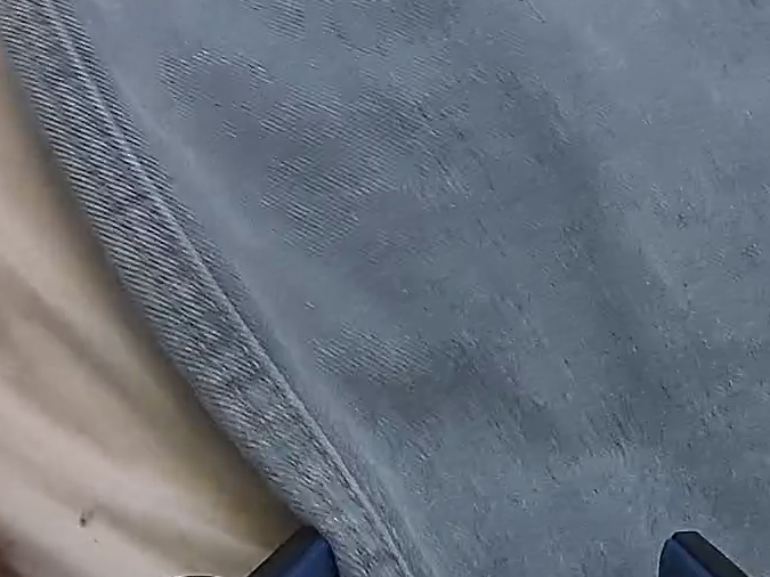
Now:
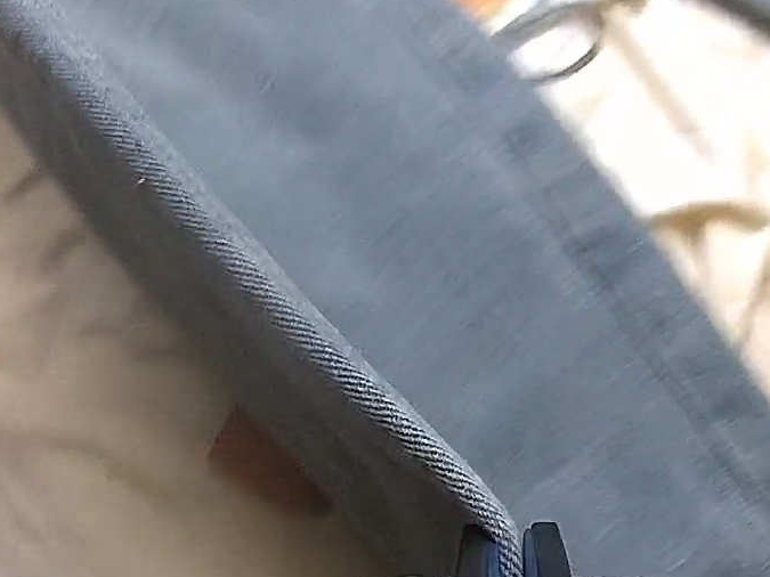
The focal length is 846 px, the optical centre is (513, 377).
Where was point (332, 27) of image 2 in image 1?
out of view
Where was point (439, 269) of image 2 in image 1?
out of view
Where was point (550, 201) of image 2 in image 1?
out of view
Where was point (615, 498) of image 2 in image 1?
out of view
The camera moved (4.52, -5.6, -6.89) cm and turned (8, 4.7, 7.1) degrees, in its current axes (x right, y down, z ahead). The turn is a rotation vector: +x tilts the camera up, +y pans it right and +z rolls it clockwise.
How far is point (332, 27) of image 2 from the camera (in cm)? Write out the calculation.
Match in image 1: out of view, so can't triangulate
Estimated depth ≈ 29.8 cm
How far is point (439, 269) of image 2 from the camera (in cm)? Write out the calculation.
Match in image 1: out of view, so can't triangulate
Estimated depth ≈ 28.1 cm
